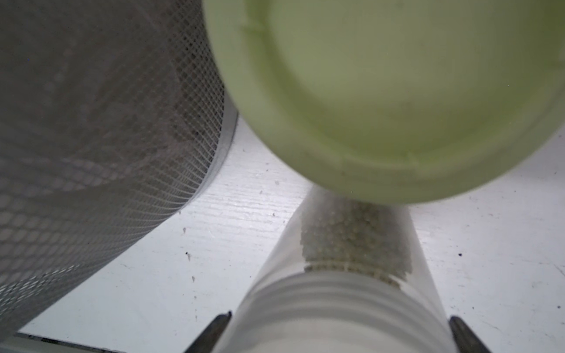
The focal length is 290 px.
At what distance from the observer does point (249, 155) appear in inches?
7.47

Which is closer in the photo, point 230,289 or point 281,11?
point 281,11

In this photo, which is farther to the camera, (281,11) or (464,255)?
(464,255)

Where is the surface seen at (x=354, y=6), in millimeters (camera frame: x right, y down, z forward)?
(16, -34, 60)

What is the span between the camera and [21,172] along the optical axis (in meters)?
0.089

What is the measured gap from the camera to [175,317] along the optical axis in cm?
23.9

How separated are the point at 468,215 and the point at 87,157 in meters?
0.179

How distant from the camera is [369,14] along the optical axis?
0.059 meters

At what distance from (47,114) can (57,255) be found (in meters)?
0.046

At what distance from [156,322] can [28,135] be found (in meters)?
0.195

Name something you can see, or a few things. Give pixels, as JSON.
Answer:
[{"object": "pale green lid", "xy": [414, 42]}]

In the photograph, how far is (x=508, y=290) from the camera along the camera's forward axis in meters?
0.161

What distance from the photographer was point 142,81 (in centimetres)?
11.3

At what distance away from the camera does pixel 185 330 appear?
0.789 feet

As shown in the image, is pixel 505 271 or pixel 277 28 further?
pixel 505 271

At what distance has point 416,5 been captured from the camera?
57 millimetres

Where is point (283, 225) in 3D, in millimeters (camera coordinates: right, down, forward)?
(3, 29, 194)

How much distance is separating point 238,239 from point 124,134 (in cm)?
11.1
